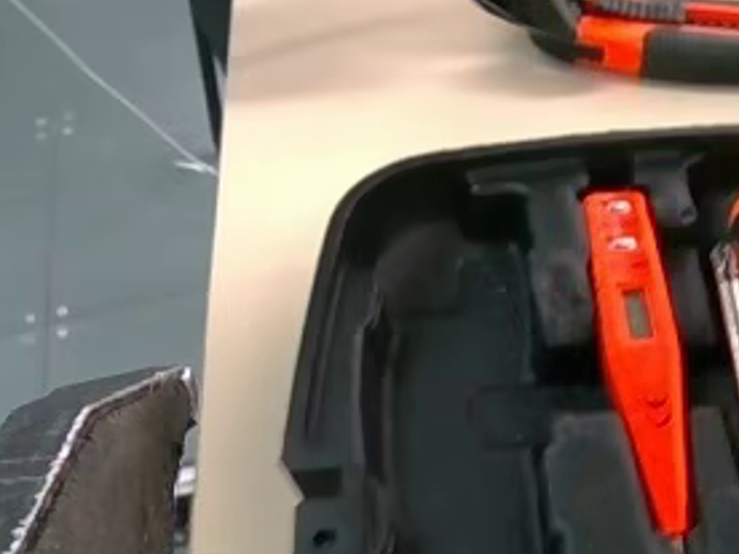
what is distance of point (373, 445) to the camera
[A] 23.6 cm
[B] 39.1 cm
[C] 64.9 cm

A

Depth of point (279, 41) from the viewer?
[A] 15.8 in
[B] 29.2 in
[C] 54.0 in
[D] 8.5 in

A

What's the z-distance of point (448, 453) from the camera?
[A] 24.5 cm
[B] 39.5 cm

A

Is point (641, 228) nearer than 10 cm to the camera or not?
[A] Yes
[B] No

B

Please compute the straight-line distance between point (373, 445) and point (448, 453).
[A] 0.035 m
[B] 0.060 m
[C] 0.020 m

C

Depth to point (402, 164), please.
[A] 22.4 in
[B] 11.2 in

B

